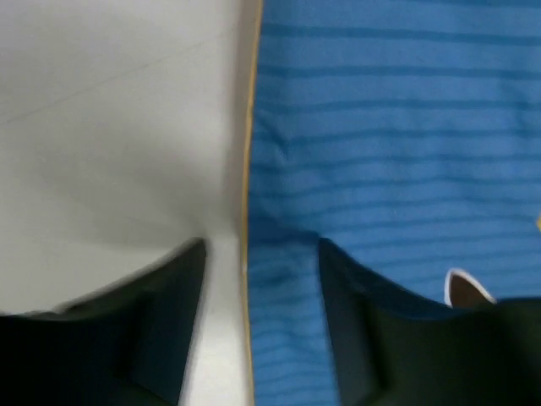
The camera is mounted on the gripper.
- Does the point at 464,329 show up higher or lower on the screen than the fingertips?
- lower
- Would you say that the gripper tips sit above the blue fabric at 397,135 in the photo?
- no
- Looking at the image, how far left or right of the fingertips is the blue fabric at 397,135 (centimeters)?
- 5.6 centimeters to the right
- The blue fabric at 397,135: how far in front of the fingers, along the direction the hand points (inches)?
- 0.9 inches
